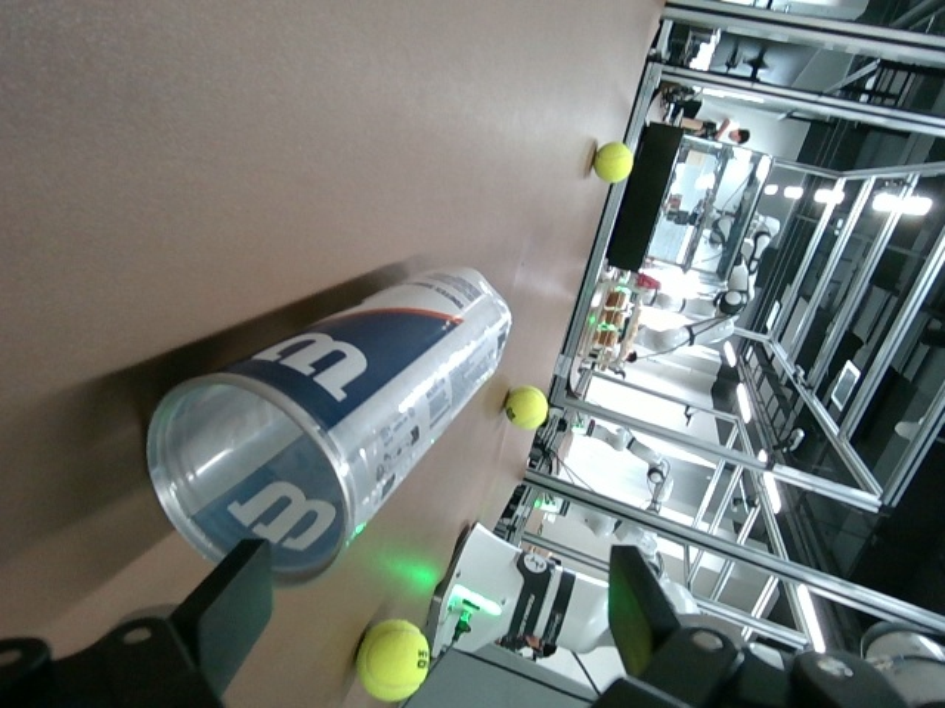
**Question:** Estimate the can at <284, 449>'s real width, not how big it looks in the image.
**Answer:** 0.068 m

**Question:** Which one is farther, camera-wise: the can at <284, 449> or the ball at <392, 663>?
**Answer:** the ball

